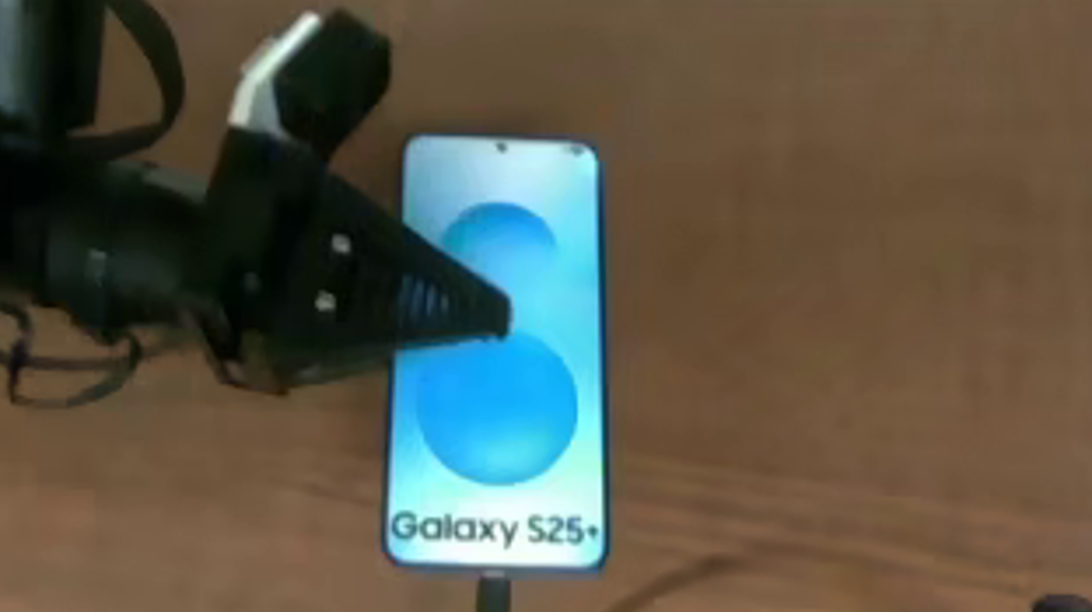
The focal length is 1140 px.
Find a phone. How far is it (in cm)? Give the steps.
Pixel: (498, 417)
Endpoints: (497, 138), (497, 568)
Size in pixels = 568 - 138 = 430 px
Actual size ≈ 15.9 cm
Depth = focal length * actual size / size in pixels = 1140 * 15.9 / 430 = 42.2 cm
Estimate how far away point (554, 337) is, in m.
0.403
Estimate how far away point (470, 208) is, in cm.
42.2
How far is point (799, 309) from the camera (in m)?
0.453
